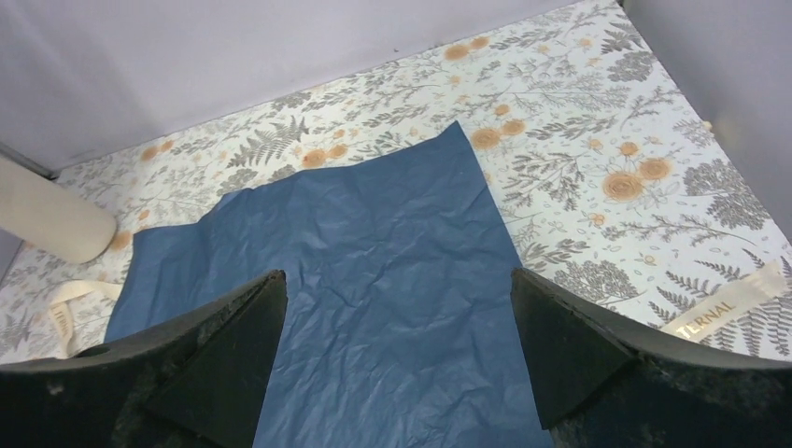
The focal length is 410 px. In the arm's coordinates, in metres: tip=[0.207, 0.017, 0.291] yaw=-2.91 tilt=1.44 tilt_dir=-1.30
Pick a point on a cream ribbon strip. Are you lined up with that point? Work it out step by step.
Cream ribbon strip: at (746, 293)
Where the gripper would land, going straight down: (489, 400)
Error right in the picture: about 0.240 m
Error up in the picture: about 0.077 m
Picture right, in the arm's axes = (cos(yaw), sin(yaw)) = (cos(-2.91), sin(-2.91)) = (-0.973, -0.230)
Picture up, in the arm's axes = (-sin(yaw), cos(yaw)) = (0.230, -0.973)
Move = error right * picture right + error up * picture up = 0.240 * (-0.973, -0.230) + 0.077 * (0.230, -0.973) = (-0.216, -0.130) m
New position = tip + move = (0.207, 0.017) + (-0.216, -0.130) = (-0.009, -0.113) m
Length of the move = sqrt((-0.216)^2 + (-0.130)^2) = 0.252 m
Lined up (within 0.02 m)? 0.252 >= 0.02, so no
